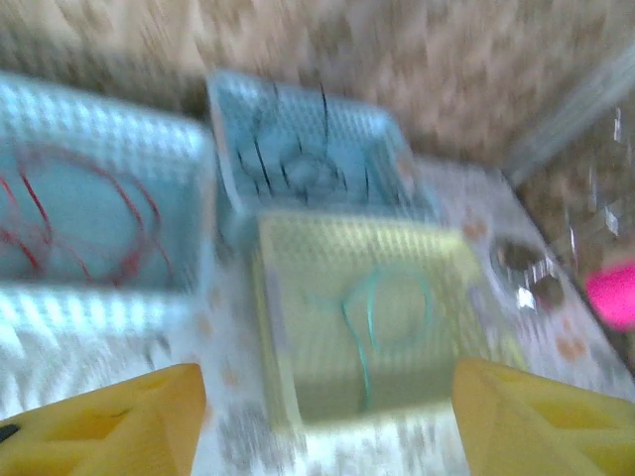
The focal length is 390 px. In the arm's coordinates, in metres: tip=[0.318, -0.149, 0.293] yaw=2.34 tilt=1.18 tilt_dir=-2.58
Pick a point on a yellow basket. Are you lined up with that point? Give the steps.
Yellow basket: pixel (312, 258)
Going straight down, the gripper lands: below the picture
Offset right in the picture: about 0.112 m
Offset up in the picture: about 0.249 m
Picture right, in the arm's axes = (cos(yaw), sin(yaw)) = (cos(2.34), sin(2.34)) = (-0.696, 0.718)
Picture up, in the arm's axes = (-sin(yaw), cos(yaw)) = (-0.718, -0.696)
Move = offset right * picture right + offset up * picture up = 0.112 * (-0.696, 0.718) + 0.249 * (-0.718, -0.696) = (-0.257, -0.093) m
New position = tip + move = (0.318, -0.149) + (-0.257, -0.093) = (0.061, -0.242) m
Length of the move = sqrt((-0.257)^2 + (-0.093)^2) = 0.273 m
Lined up (within 0.02 m)? 0.273 >= 0.02, so no
